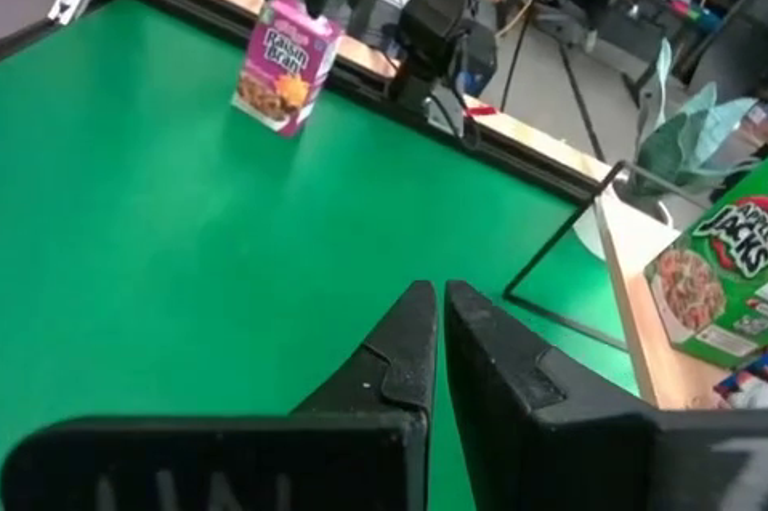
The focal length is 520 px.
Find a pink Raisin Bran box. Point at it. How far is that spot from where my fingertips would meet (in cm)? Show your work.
Where the fingertips would meet: at (451, 310), depth ≈ 10.9 cm
Pink Raisin Bran box: at (294, 40), depth ≈ 49.1 cm
Ahead = object depth - fingertip depth = 49.1 - 10.9 = 38.2 cm
Right of the fingertips ≈ -11.0 cm
Down from the fingertips ≈ -18.8 cm
Distance = √(ahead² + right² + down²) = √(38.2² + (-11.0)² + (-18.8)²) = 44.0 cm
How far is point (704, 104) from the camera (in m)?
0.580
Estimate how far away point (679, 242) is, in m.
0.351
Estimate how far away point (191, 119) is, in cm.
51.0
